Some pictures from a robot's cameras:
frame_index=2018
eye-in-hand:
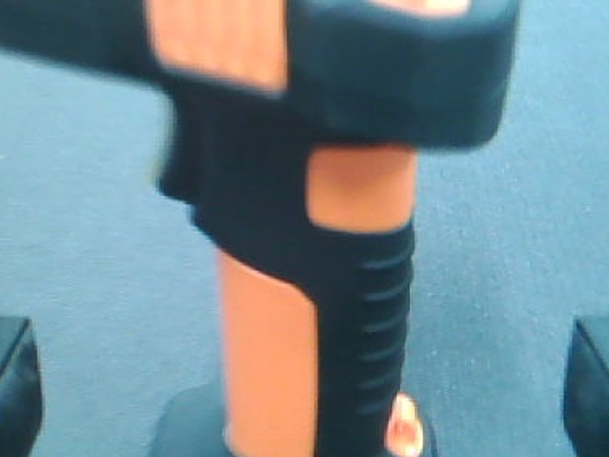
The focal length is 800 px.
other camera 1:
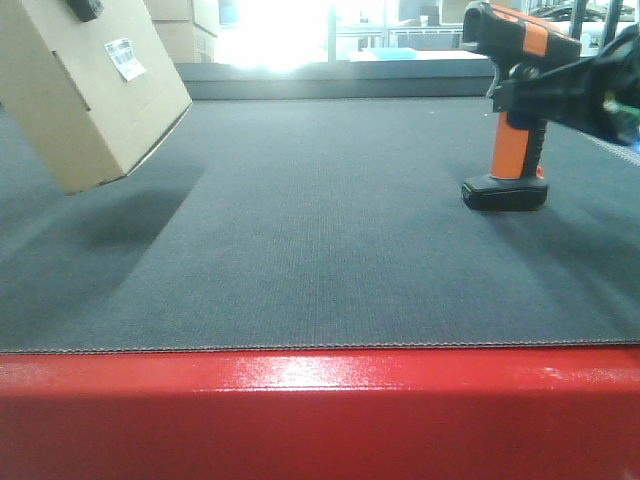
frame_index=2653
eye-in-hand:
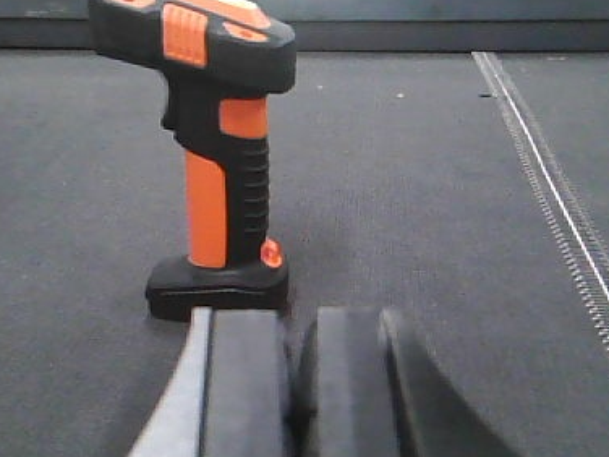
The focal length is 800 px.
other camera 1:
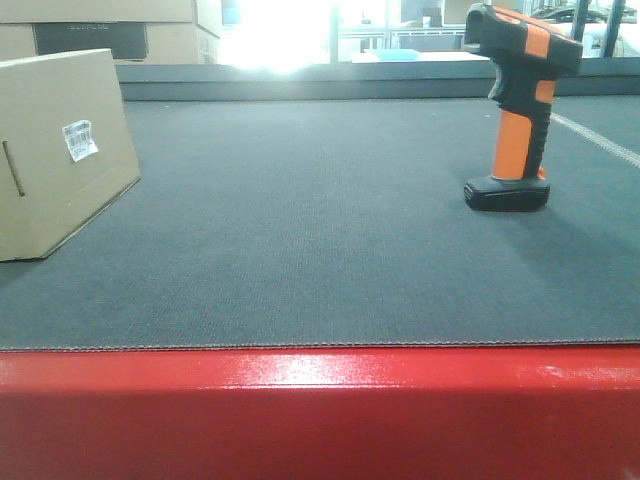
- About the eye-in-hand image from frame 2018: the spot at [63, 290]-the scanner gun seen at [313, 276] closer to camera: the scanner gun seen at [313, 276]
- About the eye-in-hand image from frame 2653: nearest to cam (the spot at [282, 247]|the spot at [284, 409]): the spot at [284, 409]
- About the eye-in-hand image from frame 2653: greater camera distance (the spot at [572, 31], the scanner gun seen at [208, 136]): the spot at [572, 31]
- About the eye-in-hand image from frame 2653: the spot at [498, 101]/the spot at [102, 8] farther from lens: the spot at [498, 101]
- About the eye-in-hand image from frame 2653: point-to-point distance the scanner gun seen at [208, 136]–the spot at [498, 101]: 48 cm
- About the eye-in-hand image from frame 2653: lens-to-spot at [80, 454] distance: 35 cm
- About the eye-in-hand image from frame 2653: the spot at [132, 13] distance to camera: 37 cm
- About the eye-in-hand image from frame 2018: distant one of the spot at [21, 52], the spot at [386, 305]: the spot at [386, 305]
